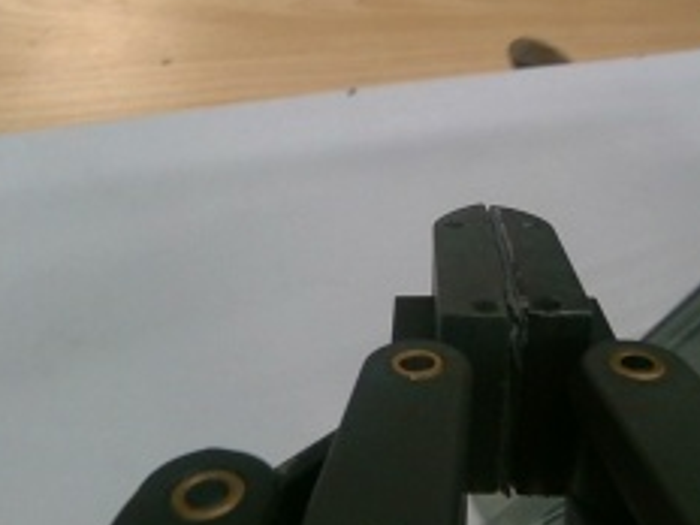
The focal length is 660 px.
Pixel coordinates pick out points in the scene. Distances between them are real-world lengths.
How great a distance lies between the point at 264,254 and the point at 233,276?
0.013 meters

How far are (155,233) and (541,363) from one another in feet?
0.492

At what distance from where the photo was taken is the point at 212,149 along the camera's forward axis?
0.229 meters

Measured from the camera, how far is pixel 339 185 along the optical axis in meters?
0.239

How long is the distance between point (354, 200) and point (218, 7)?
0.427ft

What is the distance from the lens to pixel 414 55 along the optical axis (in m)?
0.332

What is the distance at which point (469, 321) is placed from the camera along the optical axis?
8.4cm

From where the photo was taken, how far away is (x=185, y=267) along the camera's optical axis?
202mm

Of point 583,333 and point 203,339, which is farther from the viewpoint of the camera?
point 203,339

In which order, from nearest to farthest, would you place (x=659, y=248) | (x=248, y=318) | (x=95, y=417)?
(x=95, y=417) < (x=248, y=318) < (x=659, y=248)

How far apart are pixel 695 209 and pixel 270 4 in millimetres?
229

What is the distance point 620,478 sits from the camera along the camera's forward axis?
0.062 m

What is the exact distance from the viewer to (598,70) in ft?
1.126

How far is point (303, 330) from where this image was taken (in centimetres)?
20.2

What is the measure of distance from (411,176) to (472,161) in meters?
0.033

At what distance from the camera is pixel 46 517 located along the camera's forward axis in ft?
0.515

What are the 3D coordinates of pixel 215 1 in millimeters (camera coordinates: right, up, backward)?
(-61, 119, -305)

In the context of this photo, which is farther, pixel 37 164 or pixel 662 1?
pixel 662 1

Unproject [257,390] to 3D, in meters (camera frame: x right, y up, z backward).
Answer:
(-0.025, -0.036, -0.188)

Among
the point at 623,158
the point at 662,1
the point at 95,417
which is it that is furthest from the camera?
the point at 662,1

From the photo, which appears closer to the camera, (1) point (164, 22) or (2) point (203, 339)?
(2) point (203, 339)

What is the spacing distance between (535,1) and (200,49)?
0.751ft

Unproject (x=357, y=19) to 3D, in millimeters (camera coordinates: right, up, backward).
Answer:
(4, 124, -333)
